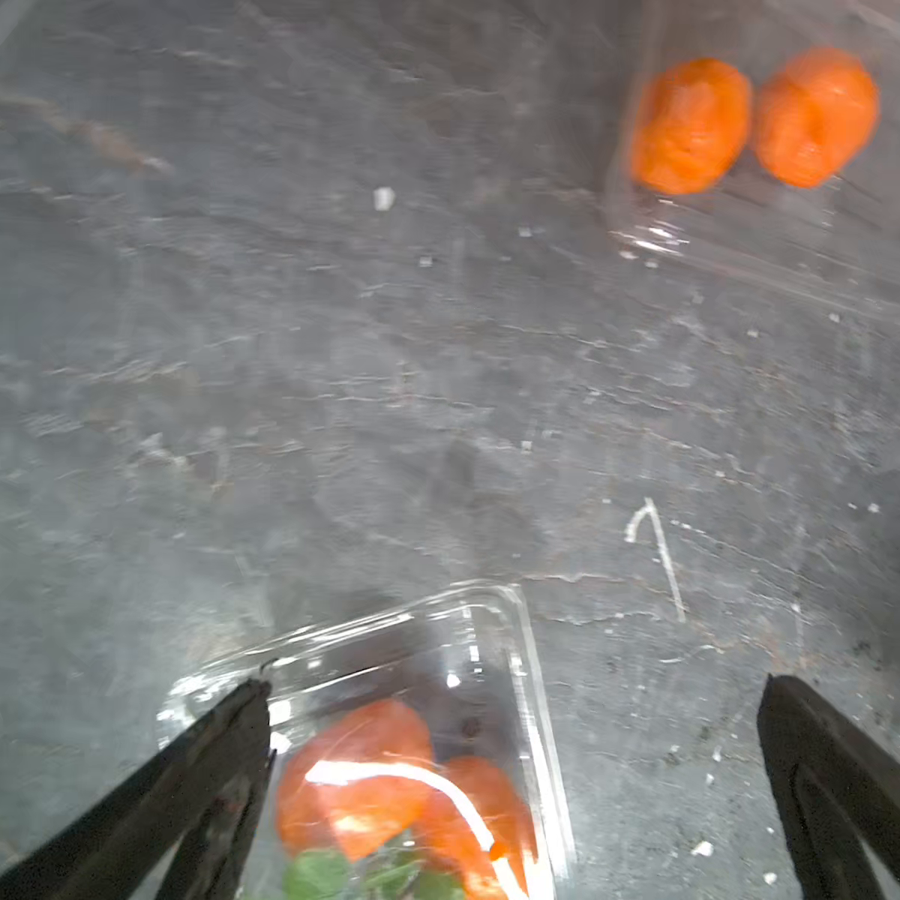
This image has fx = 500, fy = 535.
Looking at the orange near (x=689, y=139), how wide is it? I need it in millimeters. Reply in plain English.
roughly 50 millimetres

